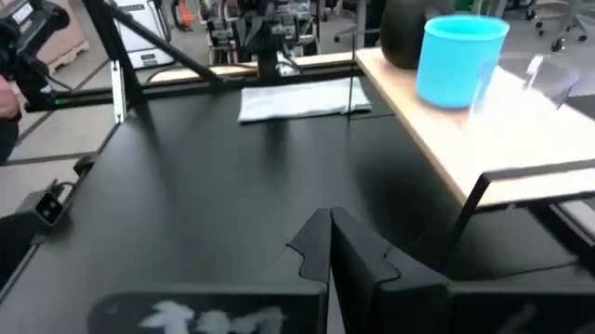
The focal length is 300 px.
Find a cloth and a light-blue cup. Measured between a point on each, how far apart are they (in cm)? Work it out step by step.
Cloth: at (312, 98), depth ~ 72.6 cm
Light-blue cup: at (456, 59), depth ~ 33.4 cm
Gap in the image plane ~ 14.9 cm
Depth gap = 72.6 - 33.4 = 39.2 cm
Total distance = sqrt(gap in the image plane**2 + depth gap**2) = sqrt(14.9**2 + 39.2**2) = 41.9 cm
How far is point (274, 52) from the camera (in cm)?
77.5
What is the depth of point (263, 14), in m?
0.59
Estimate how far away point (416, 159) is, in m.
0.54
